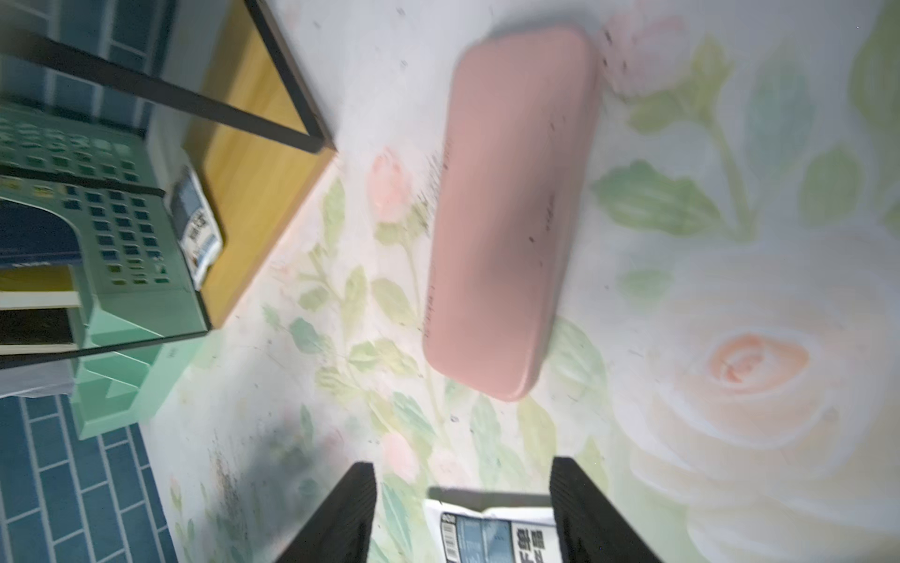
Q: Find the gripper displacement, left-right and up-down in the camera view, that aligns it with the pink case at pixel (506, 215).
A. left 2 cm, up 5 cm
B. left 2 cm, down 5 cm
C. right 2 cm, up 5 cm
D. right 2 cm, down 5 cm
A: C
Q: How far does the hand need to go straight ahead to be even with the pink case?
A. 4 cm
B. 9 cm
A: B
